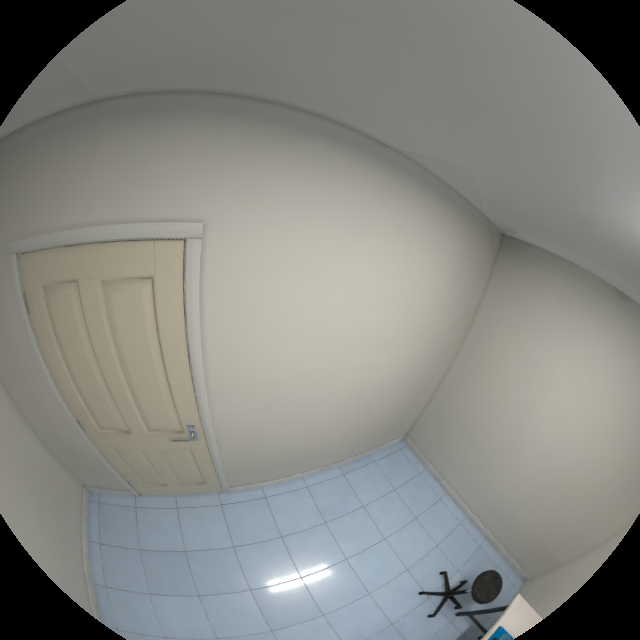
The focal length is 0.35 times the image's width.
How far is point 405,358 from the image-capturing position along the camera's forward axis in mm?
1450

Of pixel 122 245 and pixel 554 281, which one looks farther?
pixel 554 281

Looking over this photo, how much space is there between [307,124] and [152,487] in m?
2.43

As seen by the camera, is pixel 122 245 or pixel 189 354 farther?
pixel 189 354

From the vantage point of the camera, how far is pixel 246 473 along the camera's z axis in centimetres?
139.0

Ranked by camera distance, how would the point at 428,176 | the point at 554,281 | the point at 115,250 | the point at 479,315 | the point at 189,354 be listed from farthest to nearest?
the point at 479,315
the point at 554,281
the point at 428,176
the point at 189,354
the point at 115,250

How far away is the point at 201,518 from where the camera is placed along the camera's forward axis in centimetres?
114.1

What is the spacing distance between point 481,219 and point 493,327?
35.87 inches

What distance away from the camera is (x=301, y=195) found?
0.69 metres

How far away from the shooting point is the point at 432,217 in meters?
0.97

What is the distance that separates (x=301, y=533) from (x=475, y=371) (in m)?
2.06

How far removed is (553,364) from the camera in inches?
39.62

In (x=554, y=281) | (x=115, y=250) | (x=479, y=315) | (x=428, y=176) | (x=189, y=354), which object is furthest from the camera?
(x=479, y=315)

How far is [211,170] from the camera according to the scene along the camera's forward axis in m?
0.53

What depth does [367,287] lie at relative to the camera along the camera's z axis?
1.01 m

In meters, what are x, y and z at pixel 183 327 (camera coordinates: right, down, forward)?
(-0.506, 0.028, 0.730)

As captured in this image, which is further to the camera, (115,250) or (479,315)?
(479,315)

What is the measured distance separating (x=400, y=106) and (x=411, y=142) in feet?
0.83

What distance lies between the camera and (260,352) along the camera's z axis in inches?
36.56

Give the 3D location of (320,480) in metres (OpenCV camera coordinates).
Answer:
(0.005, 1.538, 1.781)

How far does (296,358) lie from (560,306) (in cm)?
188.8

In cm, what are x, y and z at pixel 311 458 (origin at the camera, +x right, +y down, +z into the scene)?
(-7.1, 115.8, 164.0)

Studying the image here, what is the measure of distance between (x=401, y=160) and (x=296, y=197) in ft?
1.68
